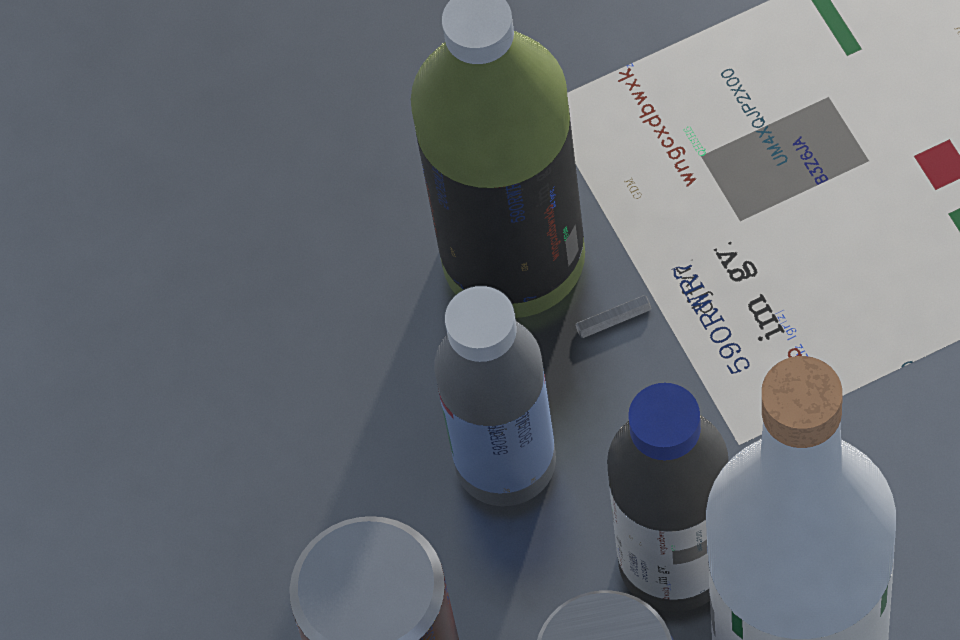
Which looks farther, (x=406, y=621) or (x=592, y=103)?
(x=592, y=103)

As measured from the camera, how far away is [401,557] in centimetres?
141.1

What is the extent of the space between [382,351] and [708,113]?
20.2cm

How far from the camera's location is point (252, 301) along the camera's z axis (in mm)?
1612

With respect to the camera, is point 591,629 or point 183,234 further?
point 183,234

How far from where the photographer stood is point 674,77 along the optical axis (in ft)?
5.414

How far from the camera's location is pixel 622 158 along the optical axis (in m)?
1.631

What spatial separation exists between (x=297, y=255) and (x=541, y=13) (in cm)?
17.9

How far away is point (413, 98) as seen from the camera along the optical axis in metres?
1.480

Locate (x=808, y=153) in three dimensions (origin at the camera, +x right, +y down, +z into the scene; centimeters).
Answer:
(16.0, -8.1, 162.4)

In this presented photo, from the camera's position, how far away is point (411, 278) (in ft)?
5.285

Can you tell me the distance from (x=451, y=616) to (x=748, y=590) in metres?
0.166

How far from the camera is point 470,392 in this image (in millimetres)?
1455

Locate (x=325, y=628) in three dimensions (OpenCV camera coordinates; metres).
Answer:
(-0.065, 0.130, 1.399)

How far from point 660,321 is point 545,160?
0.141 meters

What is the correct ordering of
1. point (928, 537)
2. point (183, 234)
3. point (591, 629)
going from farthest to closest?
1. point (183, 234)
2. point (928, 537)
3. point (591, 629)

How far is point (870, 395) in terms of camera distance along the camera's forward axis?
5.126ft
